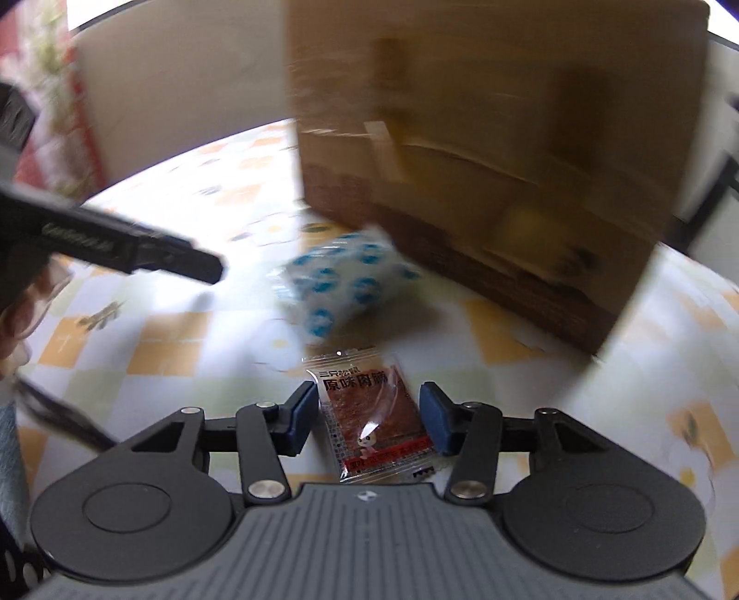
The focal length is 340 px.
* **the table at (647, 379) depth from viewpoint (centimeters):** 16.6
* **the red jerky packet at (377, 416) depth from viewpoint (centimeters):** 14.2
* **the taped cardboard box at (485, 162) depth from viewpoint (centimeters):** 16.6
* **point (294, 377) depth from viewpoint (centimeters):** 18.1
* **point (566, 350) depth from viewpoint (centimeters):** 19.1
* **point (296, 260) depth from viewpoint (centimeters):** 20.3
